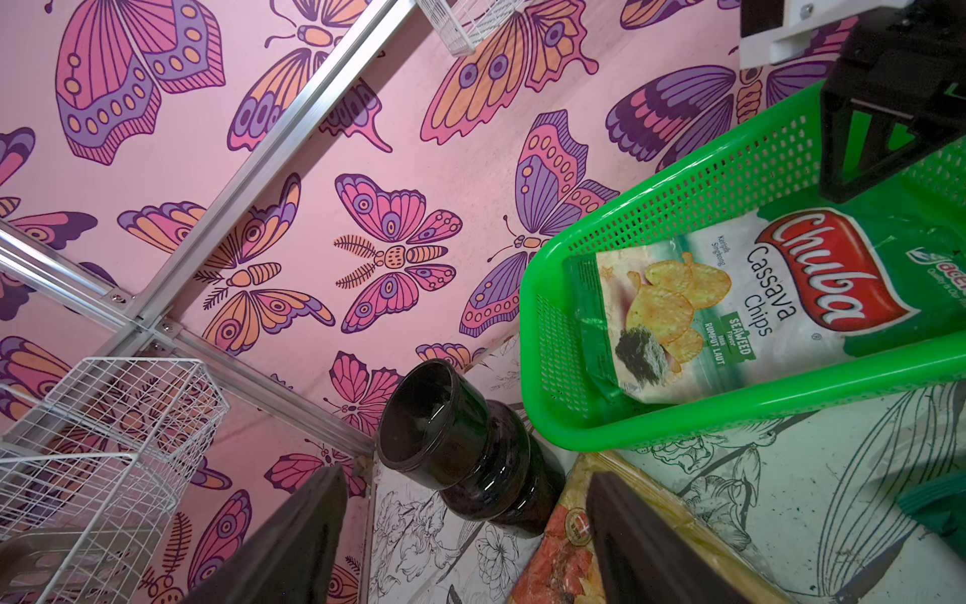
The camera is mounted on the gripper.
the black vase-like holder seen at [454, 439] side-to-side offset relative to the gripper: 0.01 meters to the left
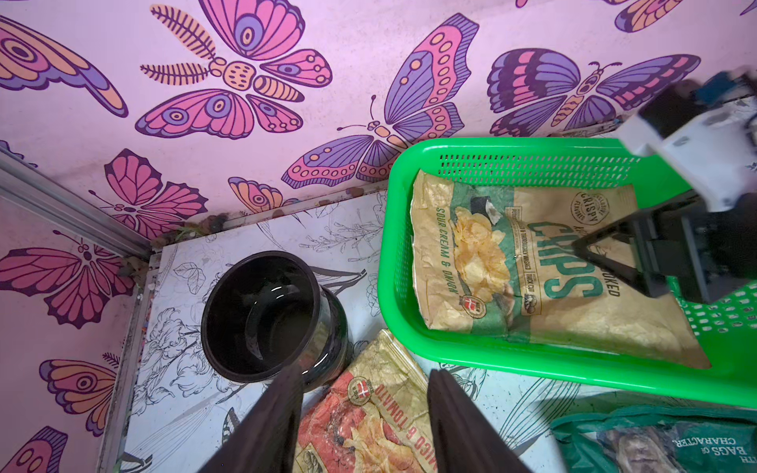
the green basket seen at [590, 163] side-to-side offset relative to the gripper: 0.28 meters to the right
